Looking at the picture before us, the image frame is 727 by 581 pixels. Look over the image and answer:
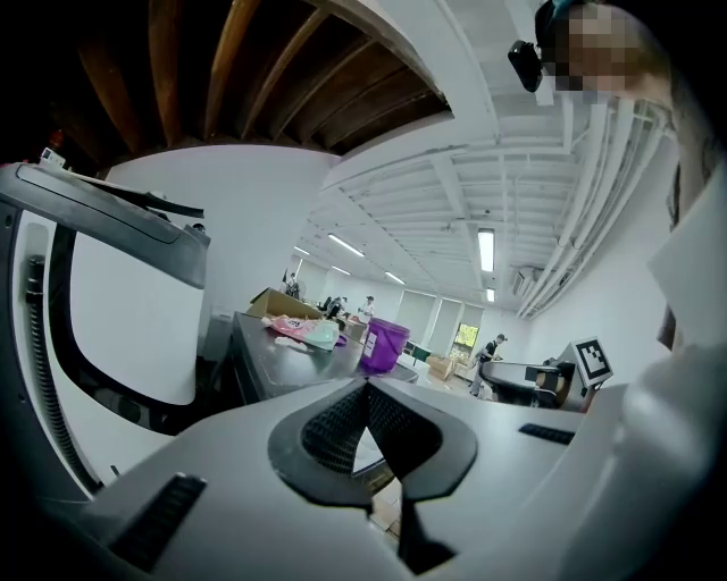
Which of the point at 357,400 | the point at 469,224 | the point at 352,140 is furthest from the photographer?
the point at 469,224

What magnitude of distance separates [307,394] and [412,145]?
1.674 m

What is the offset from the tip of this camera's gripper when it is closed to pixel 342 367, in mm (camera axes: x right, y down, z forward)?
(-71, 172, 386)

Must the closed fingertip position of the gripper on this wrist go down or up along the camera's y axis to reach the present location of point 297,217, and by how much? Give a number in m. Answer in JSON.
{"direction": "up", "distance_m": 0.805}

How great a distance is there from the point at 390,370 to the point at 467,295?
4234 mm

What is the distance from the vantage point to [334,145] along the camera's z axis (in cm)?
146.6

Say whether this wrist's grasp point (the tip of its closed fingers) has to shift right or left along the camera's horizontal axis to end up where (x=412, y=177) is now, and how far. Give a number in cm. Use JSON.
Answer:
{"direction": "right", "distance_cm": 56.0}

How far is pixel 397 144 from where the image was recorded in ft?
3.767

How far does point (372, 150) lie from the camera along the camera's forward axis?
4.210ft

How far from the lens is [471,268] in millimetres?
3040

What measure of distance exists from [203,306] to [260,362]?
1293mm

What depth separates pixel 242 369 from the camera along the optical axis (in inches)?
14.17

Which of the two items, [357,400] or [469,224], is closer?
[357,400]

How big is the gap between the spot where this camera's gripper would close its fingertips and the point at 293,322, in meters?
0.569

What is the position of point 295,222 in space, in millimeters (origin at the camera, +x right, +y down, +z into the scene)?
(-665, -697, 1564)

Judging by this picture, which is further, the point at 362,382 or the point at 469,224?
the point at 469,224

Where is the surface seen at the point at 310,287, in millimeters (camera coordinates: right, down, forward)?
(-1352, -143, 4299)

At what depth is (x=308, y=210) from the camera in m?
1.623

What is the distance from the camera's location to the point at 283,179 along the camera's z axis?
1.310 meters

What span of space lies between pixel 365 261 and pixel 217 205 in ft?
11.339

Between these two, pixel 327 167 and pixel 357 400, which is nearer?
pixel 357 400

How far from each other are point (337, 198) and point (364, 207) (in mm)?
446

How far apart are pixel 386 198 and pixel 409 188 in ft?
1.322

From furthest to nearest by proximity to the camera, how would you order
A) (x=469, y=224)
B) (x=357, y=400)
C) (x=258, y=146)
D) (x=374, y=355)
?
(x=469, y=224) → (x=258, y=146) → (x=374, y=355) → (x=357, y=400)

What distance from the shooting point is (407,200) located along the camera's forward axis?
6.976 feet

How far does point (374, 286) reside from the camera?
14.885 ft

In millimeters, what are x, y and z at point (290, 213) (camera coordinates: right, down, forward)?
(-698, -761, 1484)
